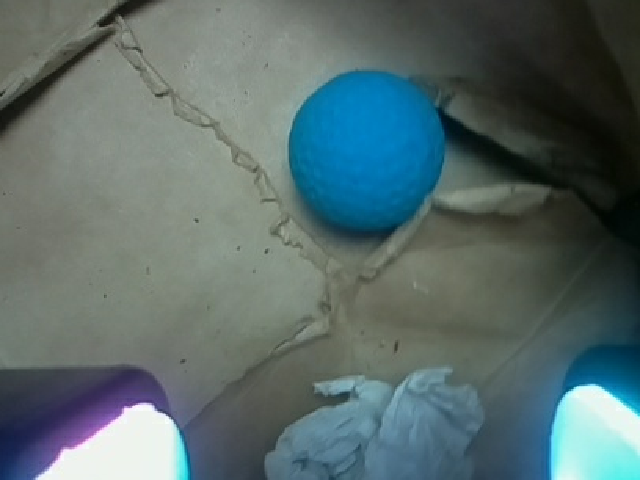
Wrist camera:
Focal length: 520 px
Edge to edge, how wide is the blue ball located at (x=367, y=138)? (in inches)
roughly 1.5 inches

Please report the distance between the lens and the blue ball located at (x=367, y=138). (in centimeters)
roughly 11.7 centimeters

